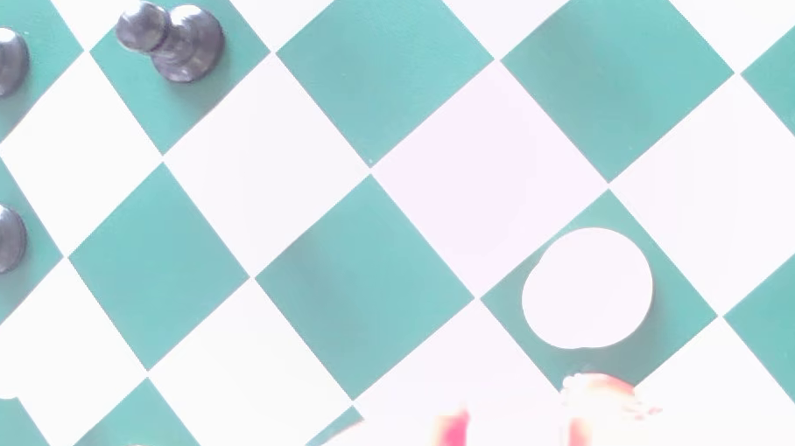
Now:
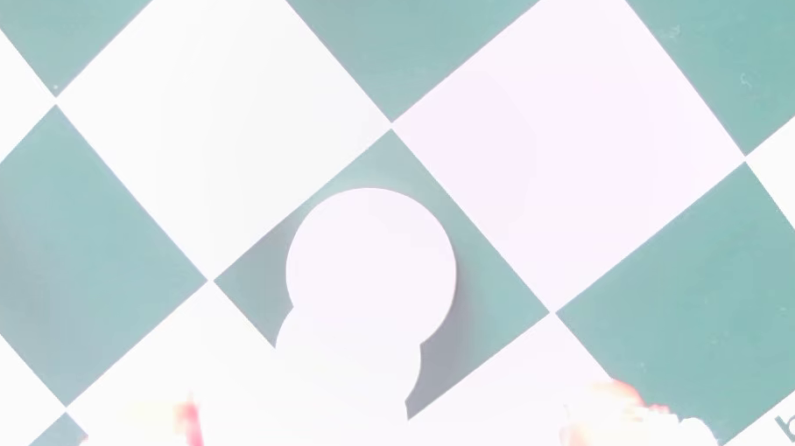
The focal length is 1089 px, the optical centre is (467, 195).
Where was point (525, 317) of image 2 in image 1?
[701, 320]
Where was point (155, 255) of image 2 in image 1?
[436, 280]
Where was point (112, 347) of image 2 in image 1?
[398, 353]
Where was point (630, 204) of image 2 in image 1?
[771, 237]
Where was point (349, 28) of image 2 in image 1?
[580, 120]
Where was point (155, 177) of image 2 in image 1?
[442, 224]
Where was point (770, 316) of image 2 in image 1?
out of view
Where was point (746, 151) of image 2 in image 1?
out of view
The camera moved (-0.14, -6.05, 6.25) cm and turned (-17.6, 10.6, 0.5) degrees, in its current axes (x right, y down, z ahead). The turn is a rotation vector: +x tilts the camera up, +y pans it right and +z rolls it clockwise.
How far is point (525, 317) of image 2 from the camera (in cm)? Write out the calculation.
In image 1: (701, 320)
Lens distortion: small
With the camera's turn undone = (701, 320) rotated by (17.6, -10.6, -0.5) degrees = (496, -19)
Parallax in y = -19 - 317 = -336 px
Pixels from centre = -19 - 195 = -214 px
Depth = (focal length · move down - pixels from centre · move ahead) / parallax = (1089 · (-6.05) - (-214) · 6.25) / (-336) = (-6588.45 - (-1337.5)) / (-336) = -5250.95 / (-336) = 15.6 cm
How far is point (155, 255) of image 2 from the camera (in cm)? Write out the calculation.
In image 1: (436, 280)
Lens distortion: too large to triangulate
Estimated depth ≈ 15.8 cm
